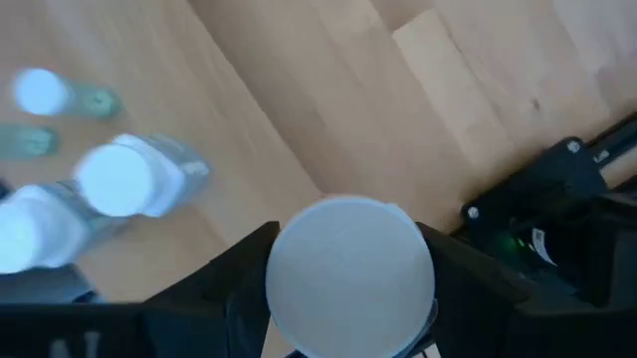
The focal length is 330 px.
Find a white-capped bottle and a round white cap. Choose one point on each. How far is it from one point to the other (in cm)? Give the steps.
White-capped bottle: pixel (52, 225), depth ≈ 18.1 cm
Round white cap: pixel (115, 179), depth ≈ 17.0 cm
Offset in the image plane ≈ 5.0 cm
Depth offset = 18.1 - 17.0 = 1.1 cm
Straight-line distance = √(offset in the image plane² + depth offset²) = √(5.0² + 1.1²) = 5.1 cm
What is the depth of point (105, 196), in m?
0.170
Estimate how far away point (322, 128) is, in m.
0.299
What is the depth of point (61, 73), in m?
0.242
